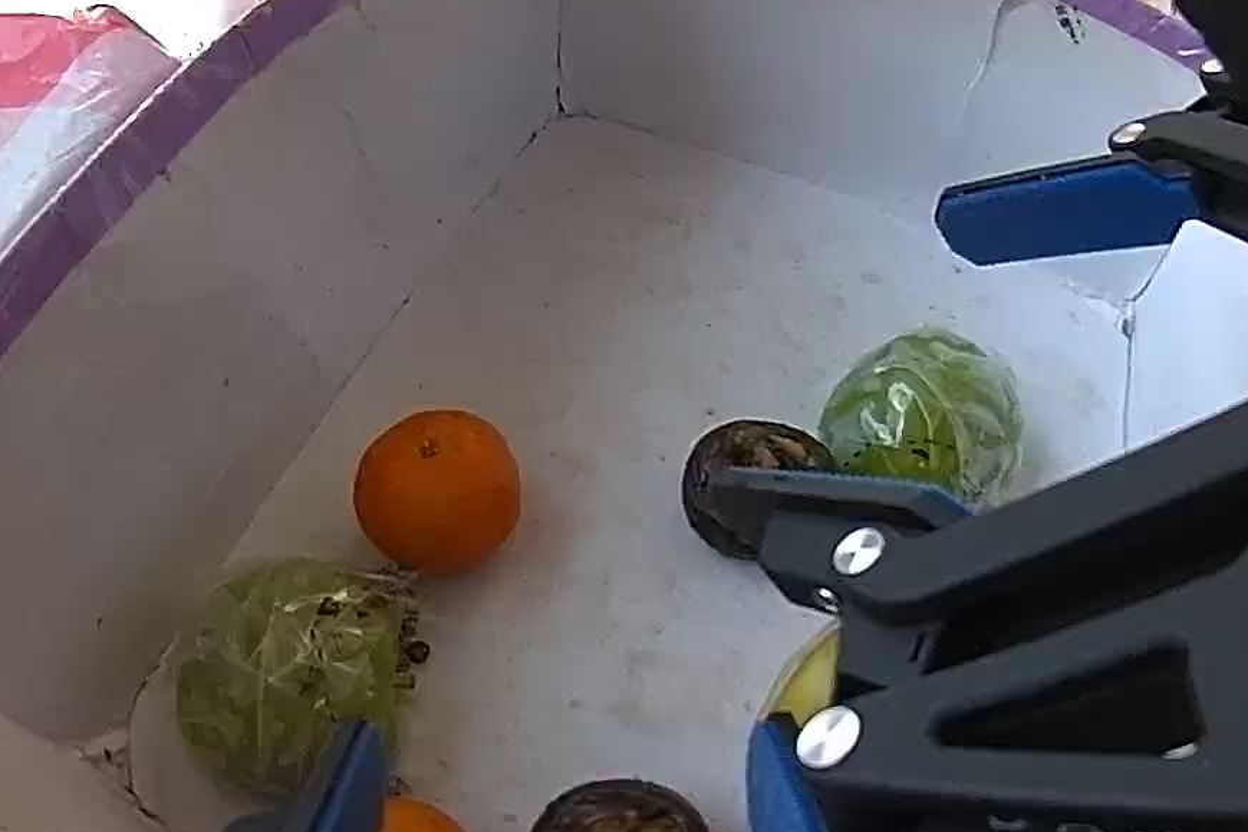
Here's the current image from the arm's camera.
Would a small pan to the left move the orange at <432, 490> closer to the edge of the picture?
A. no
B. yes
A
To keep a napkin apart from the orange at <432, 490>, which side of the photo, left or right, should it be placed on?
A. right
B. left
A
